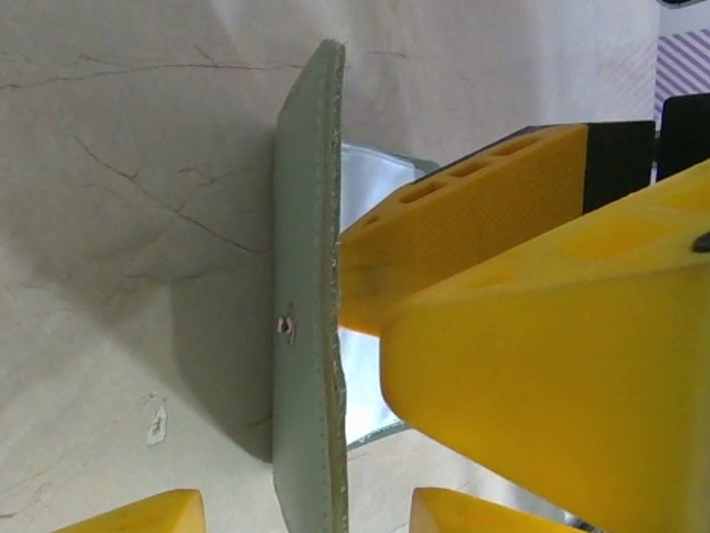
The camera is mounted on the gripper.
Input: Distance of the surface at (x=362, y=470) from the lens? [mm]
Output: 218 millimetres
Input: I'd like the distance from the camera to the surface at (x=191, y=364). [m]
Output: 0.149 metres
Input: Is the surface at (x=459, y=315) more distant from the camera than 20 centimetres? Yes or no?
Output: no
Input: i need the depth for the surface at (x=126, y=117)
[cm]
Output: 13.1 centimetres
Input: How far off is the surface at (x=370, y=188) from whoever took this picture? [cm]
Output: 20.7 centimetres
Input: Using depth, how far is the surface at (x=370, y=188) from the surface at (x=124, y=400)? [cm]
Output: 11.1 centimetres
